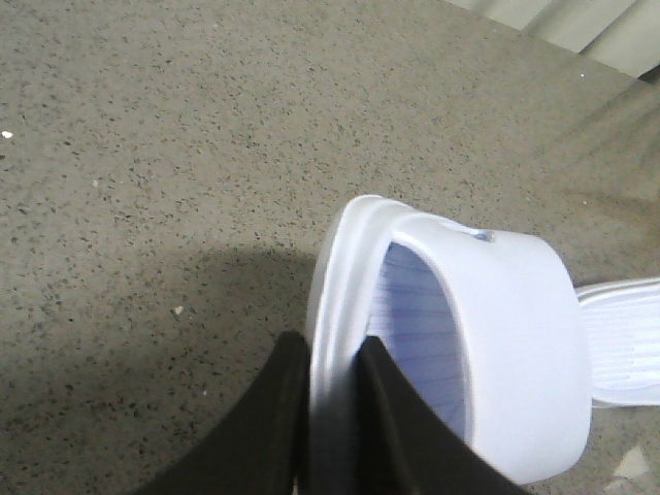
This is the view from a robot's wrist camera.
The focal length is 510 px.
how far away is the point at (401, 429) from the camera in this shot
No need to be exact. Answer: about 3 inches
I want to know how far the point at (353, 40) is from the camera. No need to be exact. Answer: about 17 inches
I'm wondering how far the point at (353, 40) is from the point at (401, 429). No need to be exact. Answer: about 16 inches
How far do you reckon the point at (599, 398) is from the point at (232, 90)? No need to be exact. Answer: about 13 inches
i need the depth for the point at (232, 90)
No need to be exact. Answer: about 13 inches
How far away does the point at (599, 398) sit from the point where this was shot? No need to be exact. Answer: about 14 inches
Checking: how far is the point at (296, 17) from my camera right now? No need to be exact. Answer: about 16 inches
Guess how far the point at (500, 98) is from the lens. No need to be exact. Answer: about 21 inches
